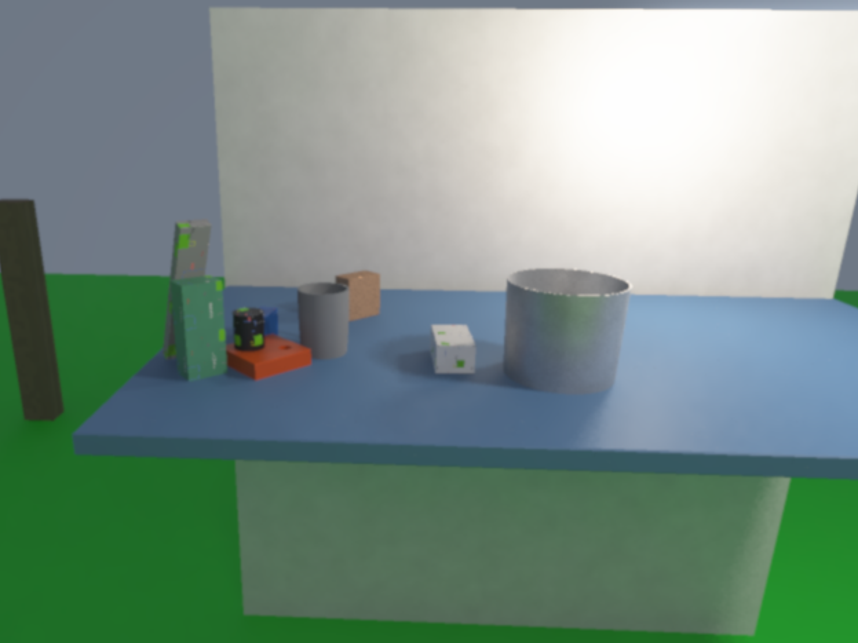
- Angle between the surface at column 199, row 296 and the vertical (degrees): 0
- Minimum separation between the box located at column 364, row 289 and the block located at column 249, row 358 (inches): 7.7
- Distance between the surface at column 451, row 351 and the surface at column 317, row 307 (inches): 8.4
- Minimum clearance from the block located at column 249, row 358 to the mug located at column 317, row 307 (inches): 0.5
